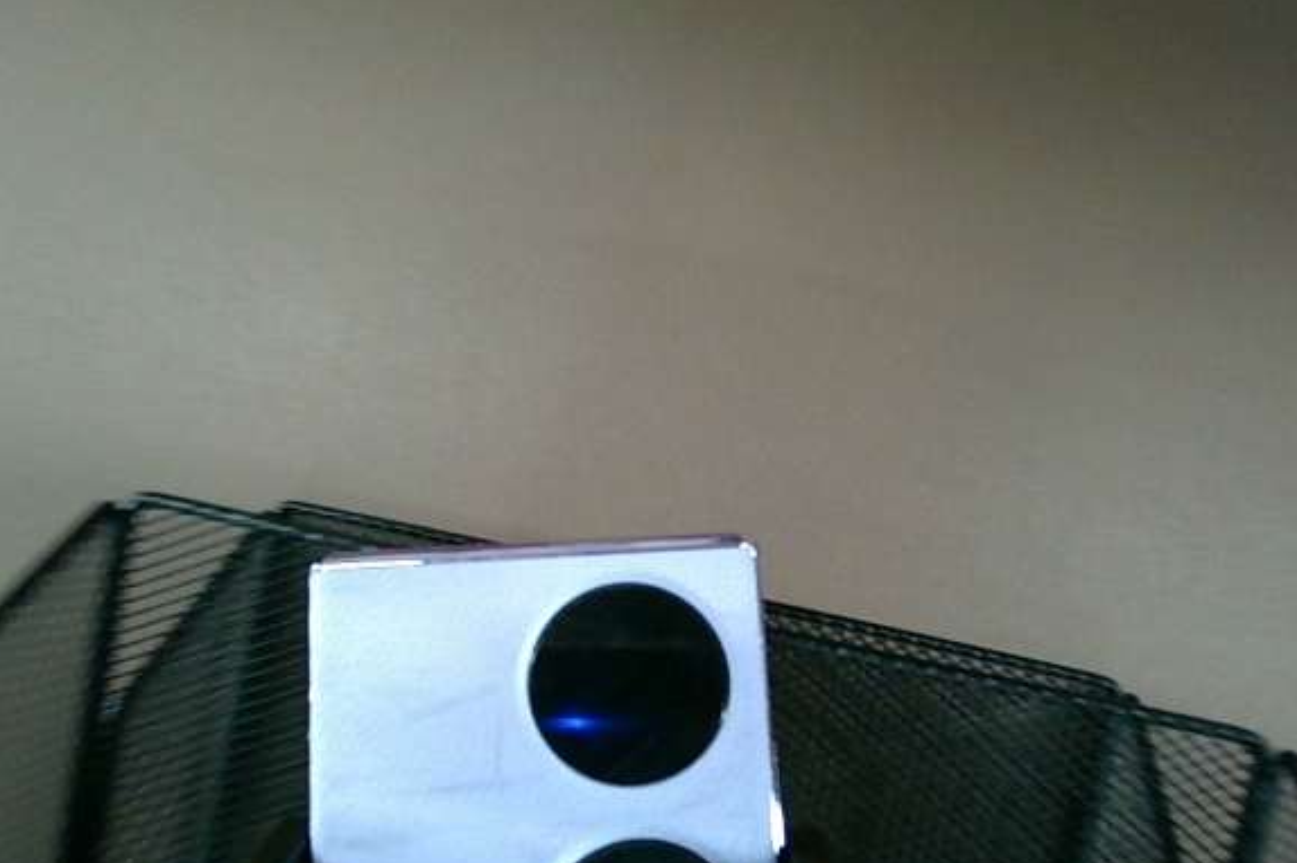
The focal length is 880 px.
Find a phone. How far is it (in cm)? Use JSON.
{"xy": [550, 816], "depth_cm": 13.7}
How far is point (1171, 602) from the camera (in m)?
0.243
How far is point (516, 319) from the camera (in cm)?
25.1
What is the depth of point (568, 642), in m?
0.141
